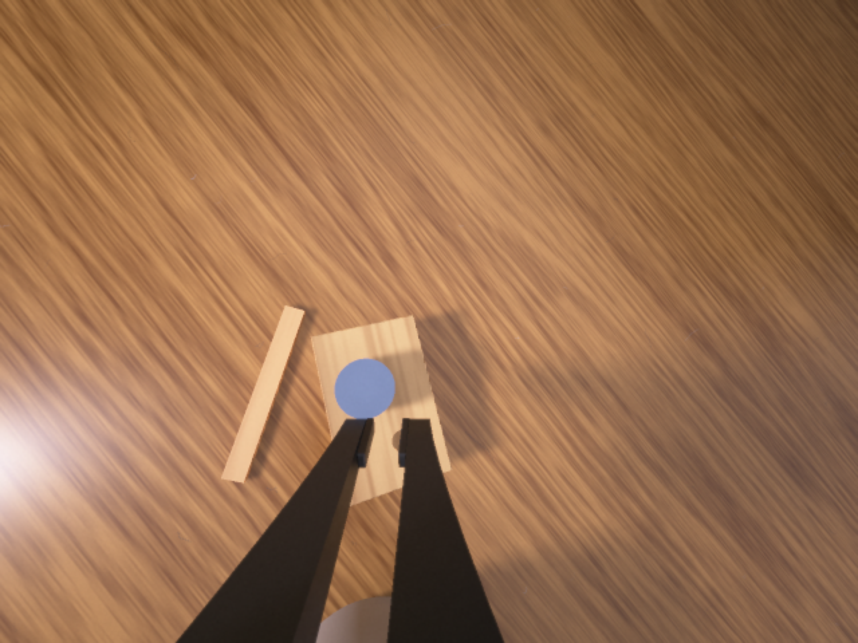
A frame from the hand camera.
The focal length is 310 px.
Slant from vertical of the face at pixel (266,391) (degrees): 89 degrees
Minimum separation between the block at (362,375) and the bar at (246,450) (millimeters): 10 mm
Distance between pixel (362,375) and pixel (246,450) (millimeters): 67 mm
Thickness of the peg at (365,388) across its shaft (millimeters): 24 mm
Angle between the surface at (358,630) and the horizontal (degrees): 83 degrees
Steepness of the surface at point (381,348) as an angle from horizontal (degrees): 0 degrees
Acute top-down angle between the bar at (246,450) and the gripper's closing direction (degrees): 76 degrees
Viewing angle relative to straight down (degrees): 16 degrees
